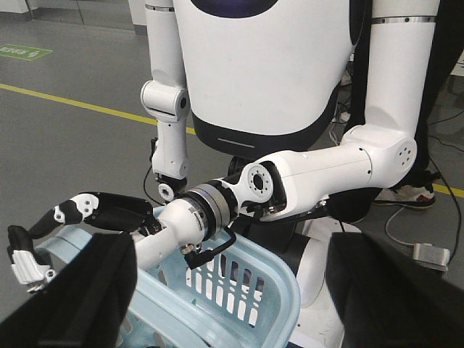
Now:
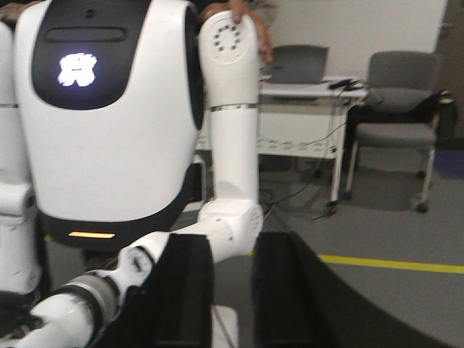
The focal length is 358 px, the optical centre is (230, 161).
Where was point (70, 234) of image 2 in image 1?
[216, 138]
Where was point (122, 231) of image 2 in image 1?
[262, 144]
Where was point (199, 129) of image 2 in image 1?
[354, 44]
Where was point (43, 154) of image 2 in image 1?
[196, 62]
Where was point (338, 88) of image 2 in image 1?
out of view
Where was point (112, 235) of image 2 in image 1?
[252, 146]
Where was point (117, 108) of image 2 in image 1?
[269, 17]
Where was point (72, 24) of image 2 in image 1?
out of view
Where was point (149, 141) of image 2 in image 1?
[299, 55]
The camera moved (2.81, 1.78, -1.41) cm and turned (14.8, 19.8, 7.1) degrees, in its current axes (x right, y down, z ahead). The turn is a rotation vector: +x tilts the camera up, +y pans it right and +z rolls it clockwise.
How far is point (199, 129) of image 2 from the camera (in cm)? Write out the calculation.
Match in image 1: (354, 44)
Lens distortion: small
With the camera's turn undone = (354, 44) rotated by (-14.8, -19.8, -7.1) degrees = (214, 139)
Shift in x = 214 - 199 = 15 px
Pixels from centre = 214 - 230 = -16 px
Depth = (focal length * move right - pixels from centre * move ahead) / shift = (358 * 2.81 - (-16) * (-1.41)) / 15 = (1005.98 - 22.56) / 15 = 983.42 / 15 = 65.6 cm
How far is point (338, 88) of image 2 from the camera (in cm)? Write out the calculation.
Match in image 1: out of view, so can't triangulate
Depth ≈ 205.7 cm
